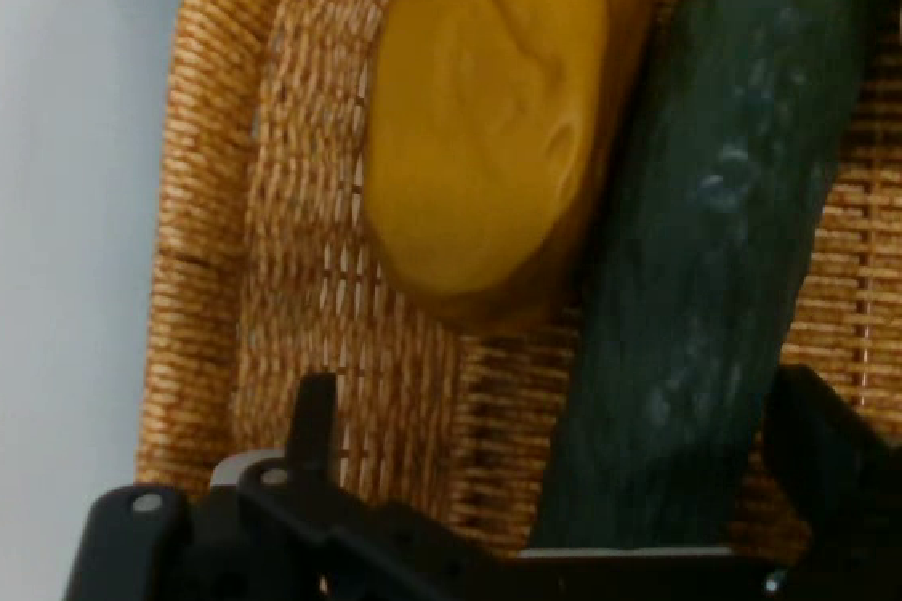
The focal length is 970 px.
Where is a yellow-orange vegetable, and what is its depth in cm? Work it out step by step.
Location: (494, 104)
Endpoints: (370, 72), (611, 144)
Span in the image = sqrt((611 - 370)^2 + (144 - 72)^2) = 252 px
Actual span: about 5.0 cm
Depth = focal length * actual span / span in the image = 970 * 5.0 / 252 = 19.2 cm
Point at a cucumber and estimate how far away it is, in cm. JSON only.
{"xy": [718, 225], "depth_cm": 17.5}
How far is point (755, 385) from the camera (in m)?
0.176
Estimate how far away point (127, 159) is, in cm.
41.4
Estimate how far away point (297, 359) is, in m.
0.225
